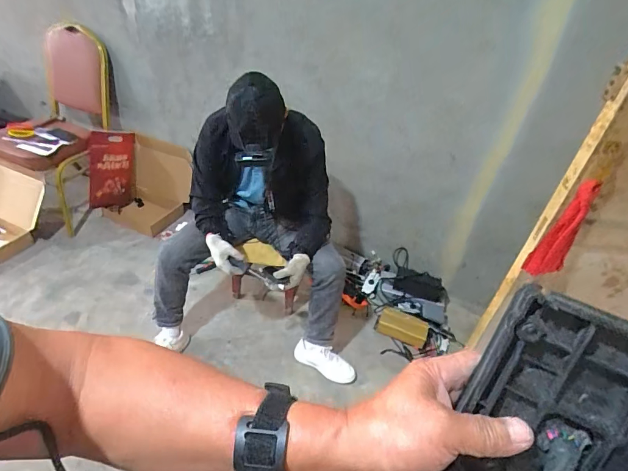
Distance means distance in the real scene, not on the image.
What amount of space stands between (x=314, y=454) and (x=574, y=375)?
0.182 meters

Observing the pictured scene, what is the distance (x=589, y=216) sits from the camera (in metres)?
1.034

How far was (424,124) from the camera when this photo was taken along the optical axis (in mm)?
1500

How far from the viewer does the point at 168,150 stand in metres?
2.052

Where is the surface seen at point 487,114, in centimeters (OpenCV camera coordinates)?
(64.8, -45.2, 144.9)

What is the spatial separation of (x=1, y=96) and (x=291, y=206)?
6.476 ft

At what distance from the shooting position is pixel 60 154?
1.802 meters

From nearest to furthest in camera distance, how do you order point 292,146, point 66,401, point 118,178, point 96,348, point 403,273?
point 66,401, point 96,348, point 292,146, point 403,273, point 118,178

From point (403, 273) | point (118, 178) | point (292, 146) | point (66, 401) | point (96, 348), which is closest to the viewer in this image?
point (66, 401)

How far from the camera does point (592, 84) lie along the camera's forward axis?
4.457 ft

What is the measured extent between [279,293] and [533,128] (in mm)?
1234

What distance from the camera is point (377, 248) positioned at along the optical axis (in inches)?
73.83

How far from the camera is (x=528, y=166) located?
1.618 metres

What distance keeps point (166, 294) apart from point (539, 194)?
157.5 centimetres

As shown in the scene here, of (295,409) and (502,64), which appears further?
(502,64)

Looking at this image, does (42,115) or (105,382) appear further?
(42,115)

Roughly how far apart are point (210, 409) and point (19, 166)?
2.037 meters

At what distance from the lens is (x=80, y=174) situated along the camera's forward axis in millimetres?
2210

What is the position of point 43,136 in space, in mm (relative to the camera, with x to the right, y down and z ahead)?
(-1235, -453, 1771)

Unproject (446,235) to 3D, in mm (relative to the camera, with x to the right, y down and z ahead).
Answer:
(582, 1, 1711)

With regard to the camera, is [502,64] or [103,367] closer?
[103,367]

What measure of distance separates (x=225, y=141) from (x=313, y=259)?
1.593ft

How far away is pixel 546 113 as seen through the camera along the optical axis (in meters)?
1.460
